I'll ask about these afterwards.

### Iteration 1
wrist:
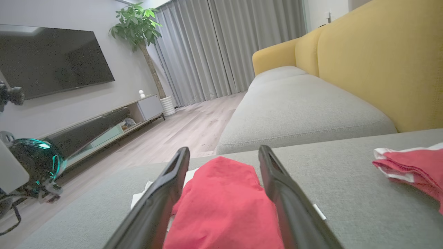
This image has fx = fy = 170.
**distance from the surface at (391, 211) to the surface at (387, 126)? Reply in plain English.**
Around 41.2 centimeters, point to point.

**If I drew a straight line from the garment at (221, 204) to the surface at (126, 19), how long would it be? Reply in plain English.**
Approximately 365.2 centimeters.

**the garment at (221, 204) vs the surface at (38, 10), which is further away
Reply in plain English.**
The surface at (38, 10) is deeper.


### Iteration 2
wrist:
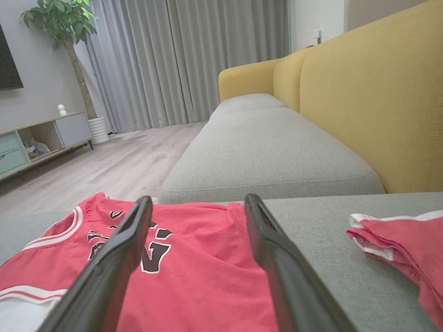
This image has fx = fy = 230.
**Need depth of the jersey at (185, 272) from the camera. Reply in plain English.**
Roughly 23.4 centimeters from the viewpoint.

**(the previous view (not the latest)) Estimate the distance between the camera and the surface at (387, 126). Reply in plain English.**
About 46.4 centimeters.

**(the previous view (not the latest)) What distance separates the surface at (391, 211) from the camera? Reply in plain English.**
That's 18.3 centimeters.

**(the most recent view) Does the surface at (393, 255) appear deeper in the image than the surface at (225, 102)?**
Nope.

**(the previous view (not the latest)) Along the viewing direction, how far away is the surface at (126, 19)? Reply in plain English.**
The depth is 276.3 centimeters.

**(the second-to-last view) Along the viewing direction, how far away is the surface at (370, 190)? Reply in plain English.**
Approximately 21.5 centimeters.

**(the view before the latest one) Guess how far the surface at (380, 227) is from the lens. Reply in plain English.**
17.2 centimeters, roughly.

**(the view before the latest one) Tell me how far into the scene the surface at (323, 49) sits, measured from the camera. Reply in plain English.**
The depth is 112.6 centimeters.

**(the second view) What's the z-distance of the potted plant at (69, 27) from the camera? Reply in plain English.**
271.1 centimeters or so.

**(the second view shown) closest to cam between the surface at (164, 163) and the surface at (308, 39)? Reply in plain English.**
Looks like the surface at (164, 163).

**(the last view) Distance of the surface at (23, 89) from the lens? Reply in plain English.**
Approximately 227.7 centimeters.

